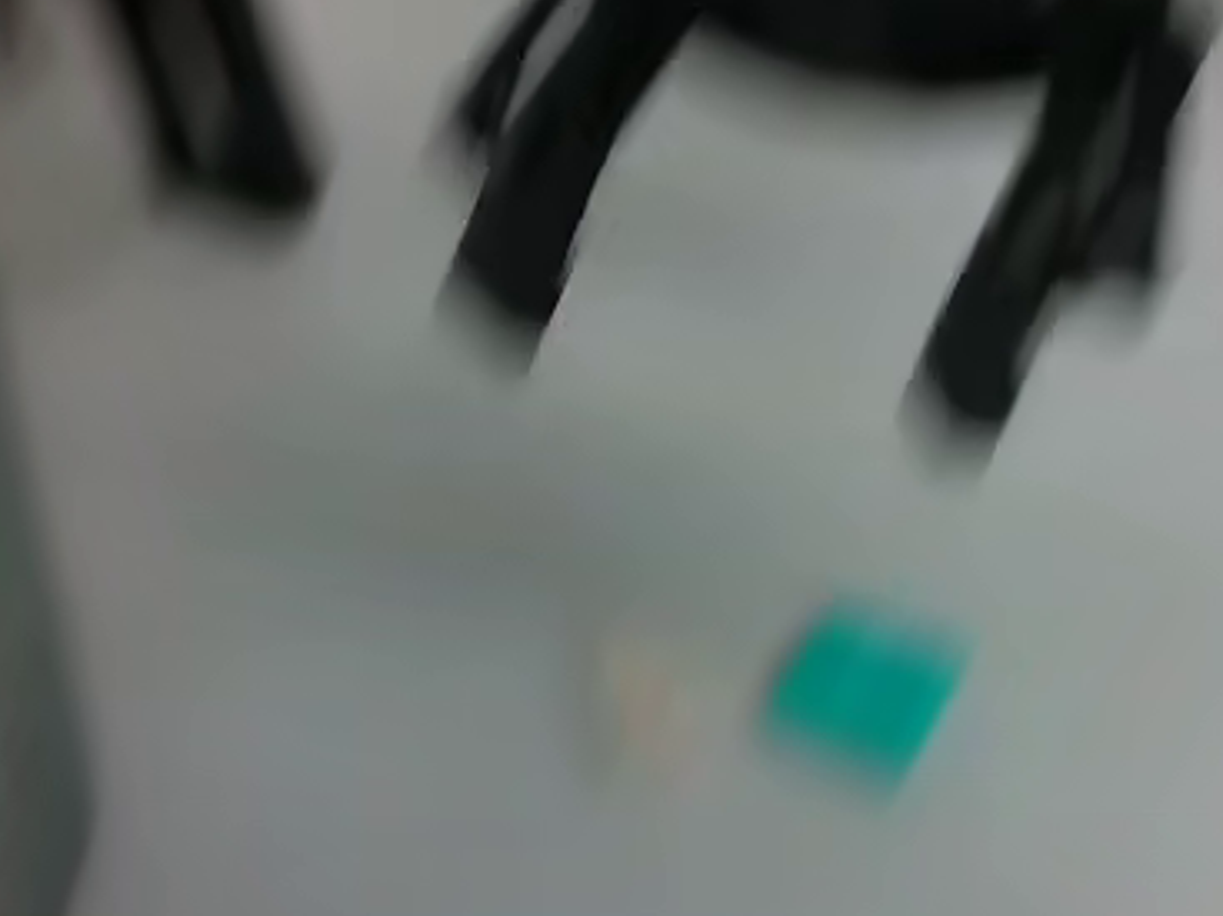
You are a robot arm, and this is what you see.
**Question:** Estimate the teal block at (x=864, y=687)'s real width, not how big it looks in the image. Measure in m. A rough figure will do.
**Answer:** It's about 0.03m across.

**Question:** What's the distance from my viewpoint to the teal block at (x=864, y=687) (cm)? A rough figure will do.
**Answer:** Close to 39cm.

